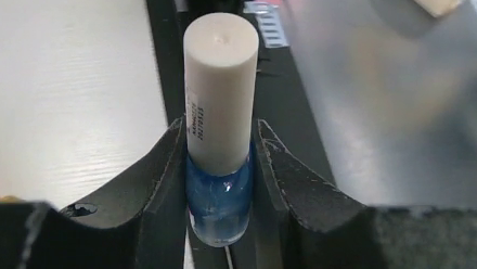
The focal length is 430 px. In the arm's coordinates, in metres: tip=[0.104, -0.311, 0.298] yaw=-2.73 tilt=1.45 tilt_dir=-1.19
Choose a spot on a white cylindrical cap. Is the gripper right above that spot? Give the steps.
White cylindrical cap: pixel (221, 41)
Spot straight below the gripper: (149, 261)
Gap right in the image ≈ -0.016 m, ignoring height (the point only appears right of the landing spot because of the viewpoint)
Gap up in the image ≈ -0.014 m, ignoring height (the point only appears above the landing spot because of the viewpoint)
Image right, in the arm's axes = (cos(yaw), sin(yaw)) = (cos(-2.73), sin(-2.73)) = (-0.916, -0.400)
Image up, in the arm's axes = (-sin(yaw), cos(yaw)) = (0.400, -0.916)
Move = gap right × image right + gap up × image up = -0.016 × (-0.916, -0.400) + (-0.014) × (0.400, -0.916) = (0.009, 0.019) m
New position = tip + move = (0.104, -0.311) + (0.009, 0.019) = (0.113, -0.292) m
Length of the move = √(0.009² + 0.019²) = 0.021 m
Lined up (within 0.02 m)? 0.021 ≥ 0.02, so no
